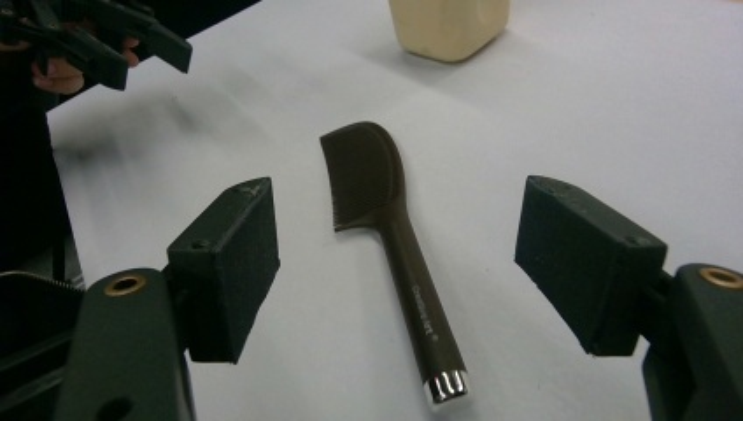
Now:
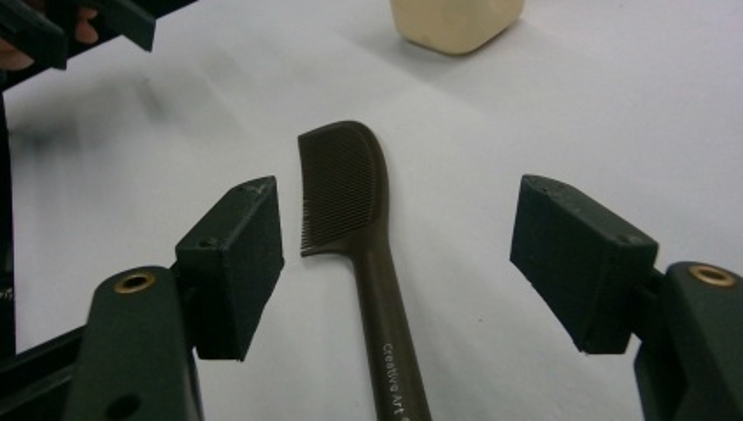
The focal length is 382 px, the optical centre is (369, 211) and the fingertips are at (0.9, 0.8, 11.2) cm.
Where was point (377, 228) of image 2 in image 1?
[398, 203]
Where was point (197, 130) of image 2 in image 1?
[226, 138]
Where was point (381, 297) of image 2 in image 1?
[408, 262]
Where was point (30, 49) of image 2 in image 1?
[96, 75]
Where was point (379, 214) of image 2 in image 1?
[398, 194]
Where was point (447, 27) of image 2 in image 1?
[444, 38]
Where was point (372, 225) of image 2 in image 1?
[393, 201]
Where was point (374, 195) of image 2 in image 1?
[392, 180]
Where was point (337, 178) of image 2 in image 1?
[358, 168]
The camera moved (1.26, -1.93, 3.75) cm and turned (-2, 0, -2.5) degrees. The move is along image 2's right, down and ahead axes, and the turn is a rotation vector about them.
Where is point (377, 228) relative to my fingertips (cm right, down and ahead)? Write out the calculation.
Same point in image 1: (398, 203)
Lens distortion: small
Corrected for the turn = (398, 203) rotated by (2, 0, 2.5) degrees = (399, 191)
Shift in y = 191 - 228 = -37 px
Pixels from centre = 191 - 211 = -20 px
Depth = (focal length × move down - pixels from centre × move ahead) / shift = (382 × (-1.93) - (-20) × 3.75) / (-37) = (-737.26 - (-75)) / (-37) = -662.26 / (-37) = 17.9 cm
Right of the camera = (x - centre x) × depth / focal length = (377 - 369) × 17.9 / 382 = 0.4 cm
Down from the camera = (y - centre y) × depth / focal length = (228 - 211) × 17.9 / 382 = 0.8 cm
From the fingertips = (right, down, depth) - fingertips = (0.4, 0.8, 17.9) - (0.9, 0.8, 11.2) = (-0.5, 0.0, 6.7) cm
Between the fingers? no
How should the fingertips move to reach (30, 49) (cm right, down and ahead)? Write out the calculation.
Same point in image 1: (96, 75)
Lens distortion: small
Corrected for the turn = (96, 75) rotated by (2, 0, 2.5) degrees = (99, 48)
Shift in x = 99 - 30 = 69 px
Pixels from centre = 99 - 369 = -270 px
Depth = (focal length × move right - pixels from centre × move ahead) / shift = (382 × 1.26 - (-270) × 3.75) / 69 = (481.32 - (-1012.5)) / 69 = 1493.82 / 69 = 21.6 cm
Right of the camera ≈ -19.4 cm
Down from the camera ≈ -9.2 cm
From the fingertips = (right, down, depth) - fingertips = (-19.4, -9.2, 21.6) - (0.9, 0.8, 11.2) = (-20.3, -10.0, 10.4) cm
Between the fingers? no
